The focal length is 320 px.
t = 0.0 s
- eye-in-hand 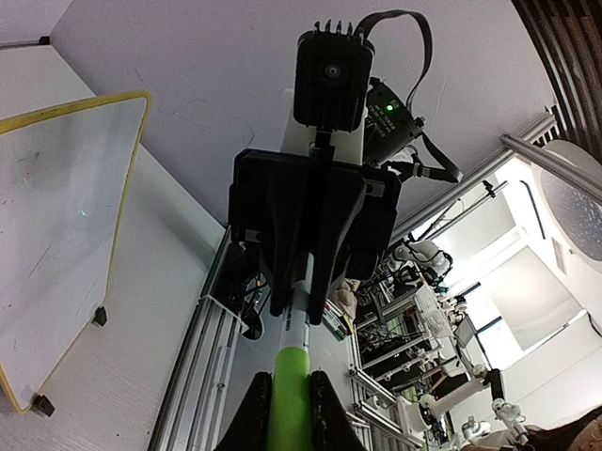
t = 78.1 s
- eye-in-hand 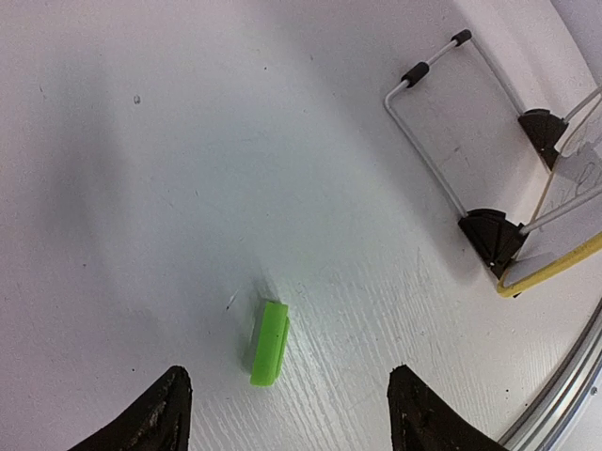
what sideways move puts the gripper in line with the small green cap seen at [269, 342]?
Left: 1.2 cm.
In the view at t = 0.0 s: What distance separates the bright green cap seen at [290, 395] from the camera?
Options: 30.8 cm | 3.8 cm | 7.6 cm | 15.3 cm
7.6 cm
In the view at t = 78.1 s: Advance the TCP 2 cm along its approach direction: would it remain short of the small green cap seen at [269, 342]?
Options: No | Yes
Yes
